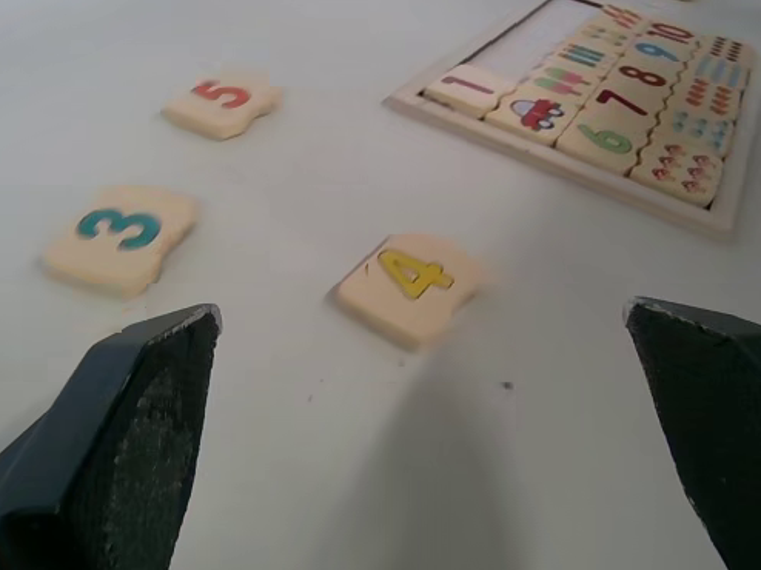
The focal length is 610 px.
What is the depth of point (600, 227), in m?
0.190
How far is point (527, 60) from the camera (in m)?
0.274
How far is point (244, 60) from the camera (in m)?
0.238
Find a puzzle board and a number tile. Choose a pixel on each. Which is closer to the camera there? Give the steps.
Puzzle board: at (633, 105), depth ≈ 25.1 cm
Number tile: at (222, 105), depth ≈ 21.0 cm
Comparison: 21.0 < 25.1
Closer to the camera: number tile
